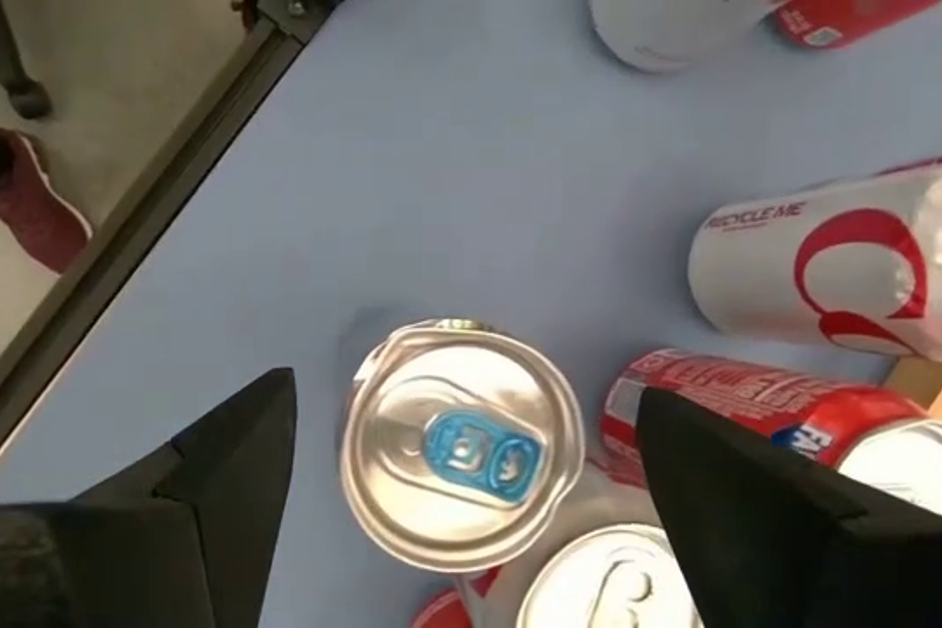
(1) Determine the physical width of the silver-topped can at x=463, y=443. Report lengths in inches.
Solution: 1.9 in wide.
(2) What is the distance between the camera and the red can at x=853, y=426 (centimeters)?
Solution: That's 15.3 cm.
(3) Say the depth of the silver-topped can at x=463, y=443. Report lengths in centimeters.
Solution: 11.7 cm, roughly.
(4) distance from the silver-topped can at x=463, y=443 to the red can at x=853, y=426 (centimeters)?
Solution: approx 11.5 cm
